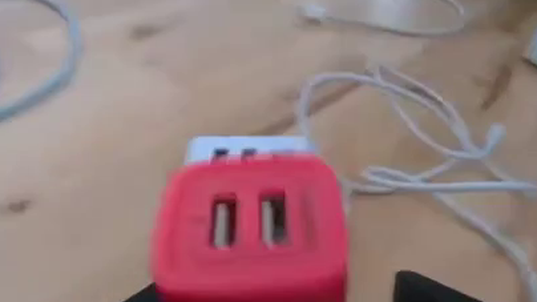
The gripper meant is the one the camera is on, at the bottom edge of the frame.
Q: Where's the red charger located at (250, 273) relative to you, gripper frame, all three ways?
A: left: 1.1 centimeters, up: 2.2 centimeters, back: 3.3 centimeters
